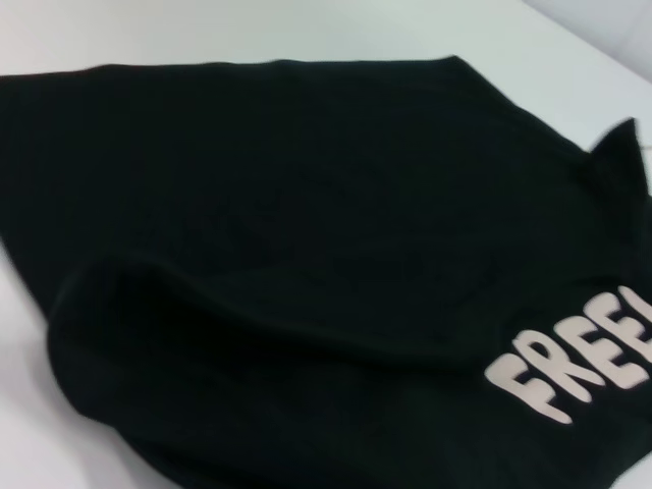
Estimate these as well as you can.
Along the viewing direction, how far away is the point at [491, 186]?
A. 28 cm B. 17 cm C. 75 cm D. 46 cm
D. 46 cm

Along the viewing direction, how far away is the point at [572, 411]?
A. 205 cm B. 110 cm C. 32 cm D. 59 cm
C. 32 cm

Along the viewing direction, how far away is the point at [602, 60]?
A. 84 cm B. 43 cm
A. 84 cm

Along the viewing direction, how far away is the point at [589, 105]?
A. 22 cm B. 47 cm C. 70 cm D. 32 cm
C. 70 cm

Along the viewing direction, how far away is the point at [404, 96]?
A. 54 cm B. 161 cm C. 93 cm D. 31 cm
A. 54 cm

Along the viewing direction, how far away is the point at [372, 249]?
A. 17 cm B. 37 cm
B. 37 cm

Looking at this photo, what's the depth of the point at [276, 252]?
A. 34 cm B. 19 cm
A. 34 cm

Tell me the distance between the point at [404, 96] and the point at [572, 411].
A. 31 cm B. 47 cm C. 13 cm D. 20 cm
A. 31 cm

